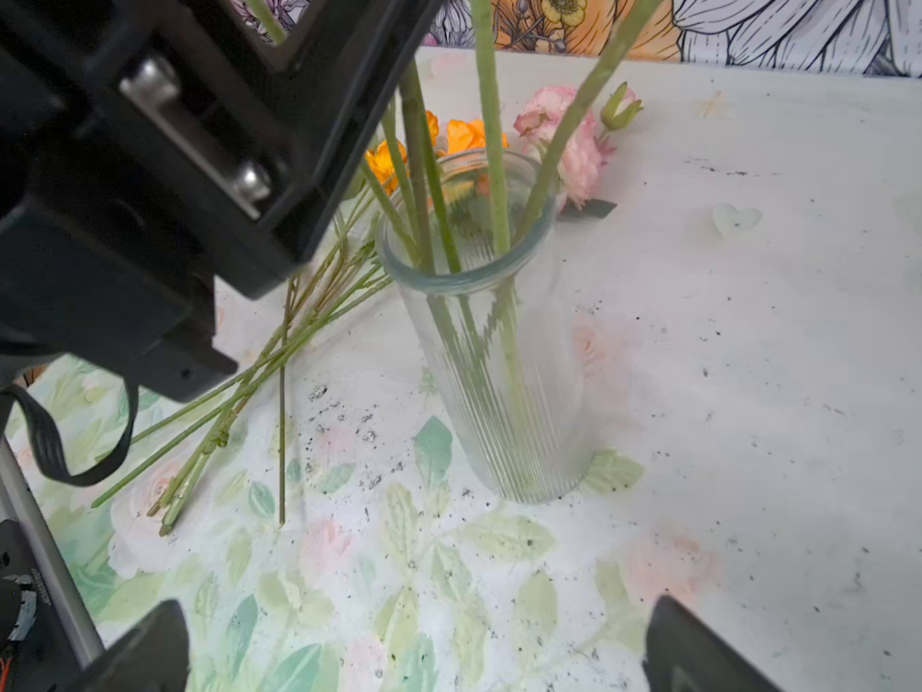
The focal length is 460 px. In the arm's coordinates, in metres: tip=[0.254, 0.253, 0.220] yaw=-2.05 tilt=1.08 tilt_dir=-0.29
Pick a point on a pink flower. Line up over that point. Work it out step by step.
Pink flower: pixel (367, 655)
Spot straight below the gripper: (535, 663)
Error right in the image: about -0.104 m
Error up in the image: about 0.006 m
Image right, in the arm's axes = (cos(yaw), sin(yaw)) = (cos(-2.05), sin(-2.05)) = (-0.461, -0.887)
Image up, in the arm's axes = (-sin(yaw), cos(yaw)) = (0.887, -0.461)
Move = error right * image right + error up * image up = -0.104 * (-0.461, -0.887) + 0.006 * (0.887, -0.461) = (0.053, 0.089) m
Target = tip + move = (0.254, 0.253) + (0.053, 0.089) = (0.307, 0.342) m
Length of the move = sqrt(0.053^2 + 0.089^2) = 0.104 m
Already lined up (within 0.02 m)? 0.104 >= 0.02, so no
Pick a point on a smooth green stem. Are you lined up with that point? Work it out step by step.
Smooth green stem: pixel (500, 212)
Spot straight below the gripper: (535, 663)
Error right in the image: about 0.027 m, after correcting for the viewing angle (in raw pixels, the point is left of the landing spot)
Error up in the image: about 0.138 m
Image right, in the arm's axes = (cos(yaw), sin(yaw)) = (cos(-2.05), sin(-2.05)) = (-0.461, -0.887)
Image up, in the arm's axes = (-sin(yaw), cos(yaw)) = (0.887, -0.461)
Move = error right * image right + error up * image up = 0.027 * (-0.461, -0.887) + 0.138 * (0.887, -0.461) = (0.110, -0.088) m
Target = tip + move = (0.254, 0.253) + (0.110, -0.088) = (0.364, 0.165) m
Length of the move = sqrt(0.110^2 + (-0.088)^2) = 0.141 m
Lined up (within 0.02 m)? 0.141 >= 0.02, so no
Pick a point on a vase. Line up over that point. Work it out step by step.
Vase: pixel (486, 305)
Spot straight below the gripper: (535, 663)
Error right in the image: about 0.018 m, after correcting for the viewing angle (in raw pixels, the point is left of the landing spot)
Error up in the image: about 0.096 m
Image right, in the arm's axes = (cos(yaw), sin(yaw)) = (cos(-2.05), sin(-2.05)) = (-0.461, -0.887)
Image up, in the arm's axes = (-sin(yaw), cos(yaw)) = (0.887, -0.461)
Move = error right * image right + error up * image up = 0.018 * (-0.461, -0.887) + 0.096 * (0.887, -0.461) = (0.077, -0.060) m
Target = tip + move = (0.254, 0.253) + (0.077, -0.060) = (0.331, 0.193) m
Length of the move = sqrt(0.077^2 + (-0.060)^2) = 0.098 m
Already lined up (within 0.02 m)? 0.098 >= 0.02, so no
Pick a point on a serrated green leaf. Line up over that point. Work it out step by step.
Serrated green leaf: pixel (284, 687)
Spot straight below the gripper: (535, 663)
Error right in the image: about -0.162 m
Error up in the image: about -0.010 m
Image right, in the arm's axes = (cos(yaw), sin(yaw)) = (cos(-2.05), sin(-2.05)) = (-0.461, -0.887)
Image up, in the arm's axes = (-sin(yaw), cos(yaw)) = (0.887, -0.461)
Move = error right * image right + error up * image up = -0.162 * (-0.461, -0.887) + (-0.010) * (0.887, -0.461) = (0.066, 0.148) m
Target = tip + move = (0.254, 0.253) + (0.066, 0.148) = (0.320, 0.401) m
Length of the move = sqrt(0.066^2 + 0.148^2) = 0.162 m
Already lined up (within 0.02 m)? 0.162 >= 0.02, so no
